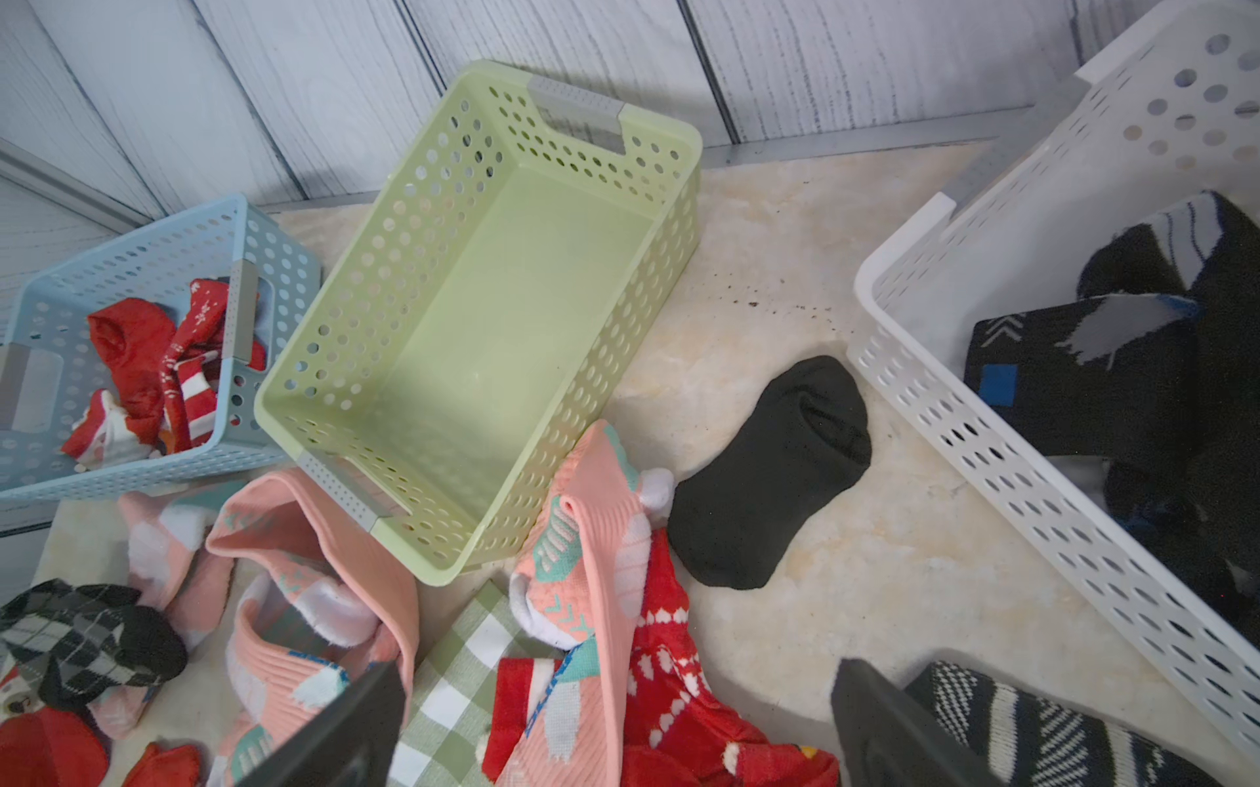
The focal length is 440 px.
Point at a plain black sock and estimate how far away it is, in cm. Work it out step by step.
Location: (770, 478)
Edge pixels: (688, 571), (856, 384)
Apparent size = √((856 − 688)² + (571 − 384)²) = 251 px
True size ≈ 14.9 cm
Depth = focal length × true size / apparent size = 440 × 14.9 / 251 = 26.1 cm
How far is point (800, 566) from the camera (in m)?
0.272
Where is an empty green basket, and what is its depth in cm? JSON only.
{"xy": [478, 305], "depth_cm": 37.2}
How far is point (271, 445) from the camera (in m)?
0.353
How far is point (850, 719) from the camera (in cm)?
8.5
